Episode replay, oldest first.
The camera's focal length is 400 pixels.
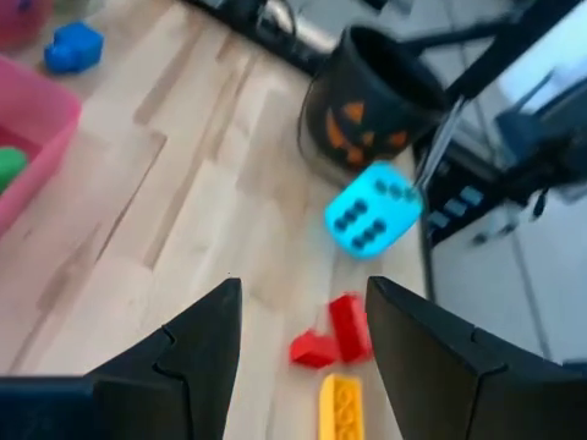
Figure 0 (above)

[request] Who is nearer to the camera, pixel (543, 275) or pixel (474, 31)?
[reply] Pixel (474, 31) is closer.
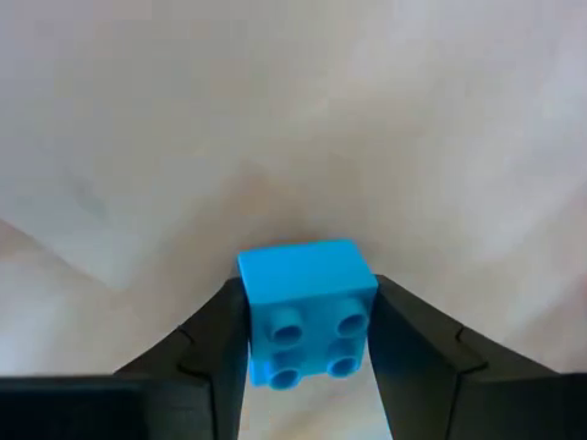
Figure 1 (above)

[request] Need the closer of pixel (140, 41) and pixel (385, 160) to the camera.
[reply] Looks like pixel (140, 41).
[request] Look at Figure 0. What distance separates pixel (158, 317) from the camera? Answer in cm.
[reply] About 31.6 cm.
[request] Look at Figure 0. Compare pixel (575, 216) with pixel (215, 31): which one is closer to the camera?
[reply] pixel (215, 31)
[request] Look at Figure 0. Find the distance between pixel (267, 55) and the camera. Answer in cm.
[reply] Roughly 62.7 cm.
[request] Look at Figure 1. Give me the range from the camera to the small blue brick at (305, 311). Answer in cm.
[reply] Depth: 9.3 cm.
